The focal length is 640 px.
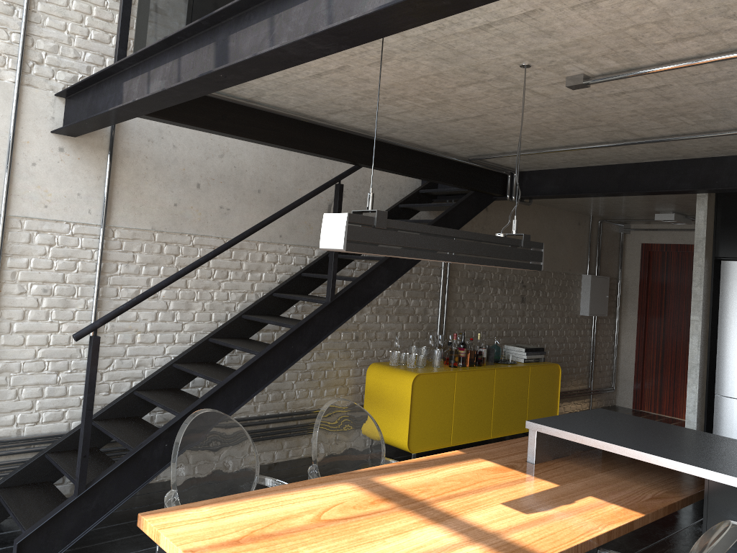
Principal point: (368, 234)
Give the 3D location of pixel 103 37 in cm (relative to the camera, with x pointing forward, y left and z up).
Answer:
(411, 171, 127)

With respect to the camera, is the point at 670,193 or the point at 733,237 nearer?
the point at 670,193

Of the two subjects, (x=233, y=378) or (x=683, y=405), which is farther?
(x=683, y=405)

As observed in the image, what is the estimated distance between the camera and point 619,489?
269 centimetres

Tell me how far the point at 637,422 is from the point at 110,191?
339 cm

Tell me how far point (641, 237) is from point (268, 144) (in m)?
6.50

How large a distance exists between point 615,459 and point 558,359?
4.68 m

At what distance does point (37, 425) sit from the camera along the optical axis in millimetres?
3875

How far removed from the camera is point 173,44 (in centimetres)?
278

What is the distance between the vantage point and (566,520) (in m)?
2.29

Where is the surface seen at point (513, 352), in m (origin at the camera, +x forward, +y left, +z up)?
(6.41, -1.46, -1.18)

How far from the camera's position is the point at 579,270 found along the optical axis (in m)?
8.00

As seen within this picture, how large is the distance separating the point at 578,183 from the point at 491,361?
78.7 inches

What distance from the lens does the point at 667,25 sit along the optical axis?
2.16 metres

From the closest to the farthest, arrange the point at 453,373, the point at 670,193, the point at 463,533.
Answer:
the point at 463,533
the point at 670,193
the point at 453,373

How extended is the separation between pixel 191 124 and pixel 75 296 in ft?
4.80

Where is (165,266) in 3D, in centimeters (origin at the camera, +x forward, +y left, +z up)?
(440, 141, -22)

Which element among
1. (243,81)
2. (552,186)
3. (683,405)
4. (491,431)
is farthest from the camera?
(683,405)

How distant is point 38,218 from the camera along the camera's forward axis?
152 inches

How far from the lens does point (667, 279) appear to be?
27.4 ft

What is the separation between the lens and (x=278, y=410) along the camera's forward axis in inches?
198

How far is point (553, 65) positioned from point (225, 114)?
1801 millimetres

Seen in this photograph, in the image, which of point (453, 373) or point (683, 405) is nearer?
point (453, 373)
